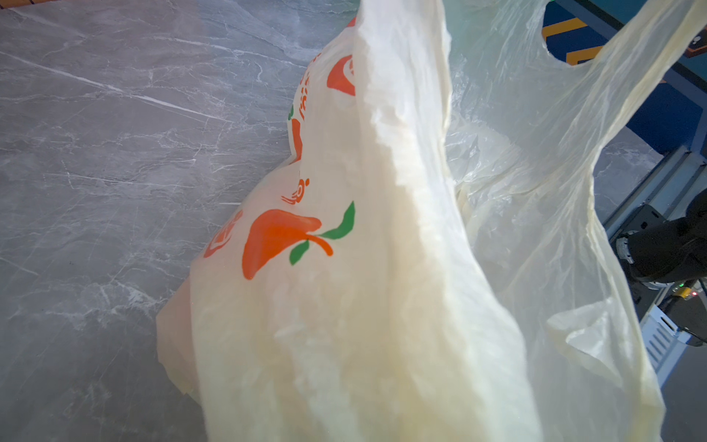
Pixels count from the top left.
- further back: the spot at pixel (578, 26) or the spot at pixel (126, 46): spot at pixel (578, 26)
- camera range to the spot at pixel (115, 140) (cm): 29.7
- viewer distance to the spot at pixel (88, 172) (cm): 27.6
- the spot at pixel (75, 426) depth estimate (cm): 19.4
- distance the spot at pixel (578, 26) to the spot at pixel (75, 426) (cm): 91.1
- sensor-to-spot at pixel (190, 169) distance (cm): 29.5
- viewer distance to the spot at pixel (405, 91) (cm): 6.2
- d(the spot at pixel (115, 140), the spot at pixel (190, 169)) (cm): 9.7
